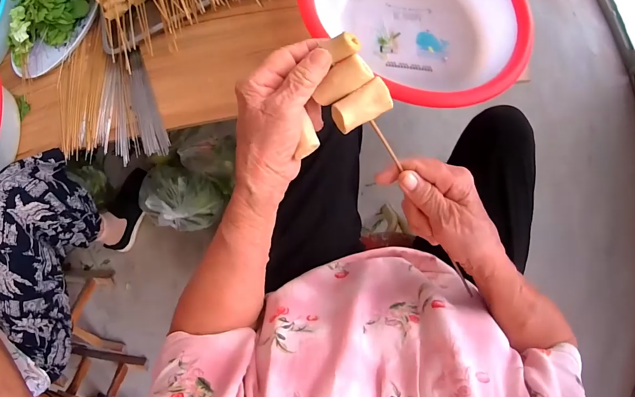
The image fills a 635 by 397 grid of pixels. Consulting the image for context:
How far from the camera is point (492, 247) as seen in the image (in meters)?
0.268

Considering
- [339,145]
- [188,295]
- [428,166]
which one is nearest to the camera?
[428,166]

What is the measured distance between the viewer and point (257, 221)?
28.1cm

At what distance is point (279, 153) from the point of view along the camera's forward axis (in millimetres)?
257

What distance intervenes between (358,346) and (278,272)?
13.7cm

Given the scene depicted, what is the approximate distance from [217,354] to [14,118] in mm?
808

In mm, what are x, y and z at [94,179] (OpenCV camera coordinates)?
(-647, -45, 836)

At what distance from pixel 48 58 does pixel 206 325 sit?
763 millimetres

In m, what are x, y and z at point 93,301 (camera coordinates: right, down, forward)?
(-0.646, 0.327, 0.814)

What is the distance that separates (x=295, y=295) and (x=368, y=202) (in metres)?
0.321

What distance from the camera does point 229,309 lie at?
0.301 meters

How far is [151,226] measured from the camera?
847 mm

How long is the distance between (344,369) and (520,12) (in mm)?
536

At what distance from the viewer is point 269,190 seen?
10.66 inches

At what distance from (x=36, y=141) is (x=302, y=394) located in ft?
2.567

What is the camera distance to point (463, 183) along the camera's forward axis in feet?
0.874

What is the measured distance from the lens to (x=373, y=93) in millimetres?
260

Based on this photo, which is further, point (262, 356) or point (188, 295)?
point (188, 295)

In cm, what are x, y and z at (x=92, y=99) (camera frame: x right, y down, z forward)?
(-46.5, -20.3, 57.2)

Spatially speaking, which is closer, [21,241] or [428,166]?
[428,166]

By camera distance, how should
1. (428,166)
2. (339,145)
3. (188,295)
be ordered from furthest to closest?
1. (339,145)
2. (188,295)
3. (428,166)

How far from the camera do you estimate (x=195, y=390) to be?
22.6 centimetres
